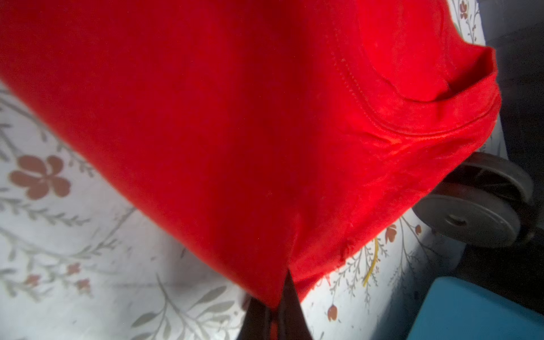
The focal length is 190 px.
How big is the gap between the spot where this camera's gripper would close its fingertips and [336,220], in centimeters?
4.7

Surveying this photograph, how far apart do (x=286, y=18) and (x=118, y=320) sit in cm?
13.8

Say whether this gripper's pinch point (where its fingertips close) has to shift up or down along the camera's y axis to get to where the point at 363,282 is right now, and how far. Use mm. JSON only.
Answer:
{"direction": "down", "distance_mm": 29}

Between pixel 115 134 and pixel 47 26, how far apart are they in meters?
0.034

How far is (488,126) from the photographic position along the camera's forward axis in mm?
130

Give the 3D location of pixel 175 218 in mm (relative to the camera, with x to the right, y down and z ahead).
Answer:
(-41, 19, 81)

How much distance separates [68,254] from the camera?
0.068m

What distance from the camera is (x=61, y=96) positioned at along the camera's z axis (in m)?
0.063

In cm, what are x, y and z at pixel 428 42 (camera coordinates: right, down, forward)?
(11.2, -8.5, 13.6)

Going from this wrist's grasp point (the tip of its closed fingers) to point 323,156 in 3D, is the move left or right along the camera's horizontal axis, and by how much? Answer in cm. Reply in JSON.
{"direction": "right", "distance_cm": 2.8}

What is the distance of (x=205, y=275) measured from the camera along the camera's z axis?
0.298 feet

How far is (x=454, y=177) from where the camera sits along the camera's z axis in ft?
0.457

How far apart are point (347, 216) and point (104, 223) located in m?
0.114

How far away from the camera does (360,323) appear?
5.79 inches

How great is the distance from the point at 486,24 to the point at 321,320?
0.358 metres

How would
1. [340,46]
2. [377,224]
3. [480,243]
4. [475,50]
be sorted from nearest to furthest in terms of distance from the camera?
1. [340,46]
2. [377,224]
3. [480,243]
4. [475,50]

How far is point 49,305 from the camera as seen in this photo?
6.7cm

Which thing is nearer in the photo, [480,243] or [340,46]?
[340,46]

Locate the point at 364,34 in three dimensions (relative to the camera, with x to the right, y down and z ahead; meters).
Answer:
(0.050, -0.069, 0.103)

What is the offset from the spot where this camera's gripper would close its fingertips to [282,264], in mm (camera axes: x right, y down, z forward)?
(6, -10, -5)

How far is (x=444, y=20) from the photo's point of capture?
0.472ft

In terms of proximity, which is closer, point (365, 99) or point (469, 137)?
point (365, 99)

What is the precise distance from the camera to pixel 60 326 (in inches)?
2.70

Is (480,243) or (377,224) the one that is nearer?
(377,224)

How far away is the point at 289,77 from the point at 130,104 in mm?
66

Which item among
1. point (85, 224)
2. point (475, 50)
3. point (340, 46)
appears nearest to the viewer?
point (85, 224)

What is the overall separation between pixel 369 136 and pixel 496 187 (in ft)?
0.343
